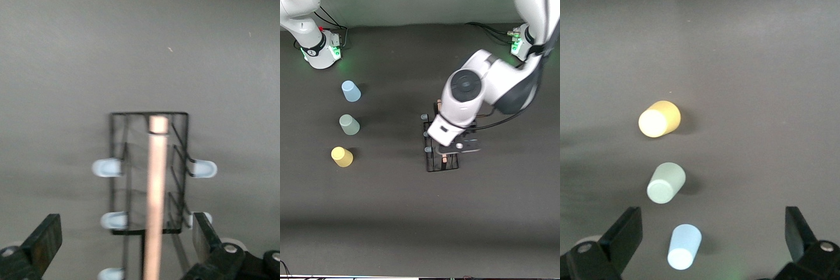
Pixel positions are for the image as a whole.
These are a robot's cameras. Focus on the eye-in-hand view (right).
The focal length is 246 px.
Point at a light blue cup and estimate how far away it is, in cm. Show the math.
Location: (684, 246)
Opposite edges: (670, 244), (698, 250)
Size in pixels = √((698 − 670)² + (250 − 244)²) = 29 px
Physical size ≈ 6.9 cm
Depth = focal length × physical size / size in pixels = 246 × 6.9 / 29 = 58.5 cm
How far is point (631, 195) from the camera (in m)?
0.618
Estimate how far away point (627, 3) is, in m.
0.519
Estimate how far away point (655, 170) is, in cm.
58.9
